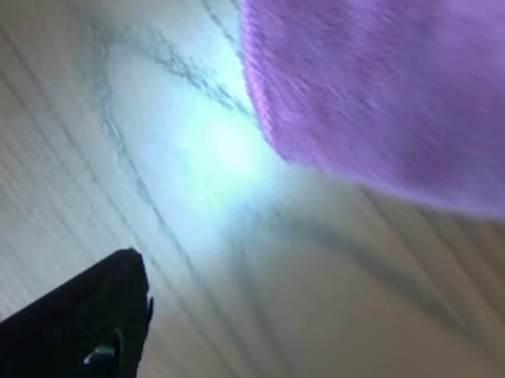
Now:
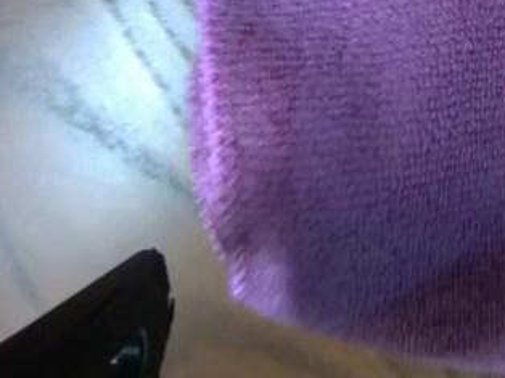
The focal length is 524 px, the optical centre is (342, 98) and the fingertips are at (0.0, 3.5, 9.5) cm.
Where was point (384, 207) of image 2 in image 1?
[360, 72]
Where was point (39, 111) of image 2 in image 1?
[151, 65]
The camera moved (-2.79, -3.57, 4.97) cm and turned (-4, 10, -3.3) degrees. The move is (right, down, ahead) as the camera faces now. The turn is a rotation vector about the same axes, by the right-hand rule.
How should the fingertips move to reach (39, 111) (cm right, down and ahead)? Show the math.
Same point in image 1: (151, 65)
Lens distortion: small
Without the rotation = (151, 65) rotated by (4, -10, 3.3) degrees = (41, 9)
Disparity in y = 9 - 111 = -102 px
Pixels from centre = 9 - 98 = -89 px
Depth = (focal length × move down - pixels from centre × move ahead) / disparity = (524 × (-3.57) - (-89) × 4.97) / (-102) = (-1870.68 - (-442.33)) / (-102) = -1428.35 / (-102) = 14.0 cm
Right of the camera = (x - centre x) × depth / focal length = (39 - 342) × 14.0 / 524 = -8.1 cm
Down from the camera = (y - centre y) × depth / focal length = (111 - 98) × 14.0 / 524 = 0.3 cm
From the fingertips = (right, down, depth) - fingertips = (-8.1, 0.3, 14.0) - (0.0, 3.5, 9.5) = (-8.1, -3.2, 4.5) cm
If I closed now, would that point be between the fingertips? no
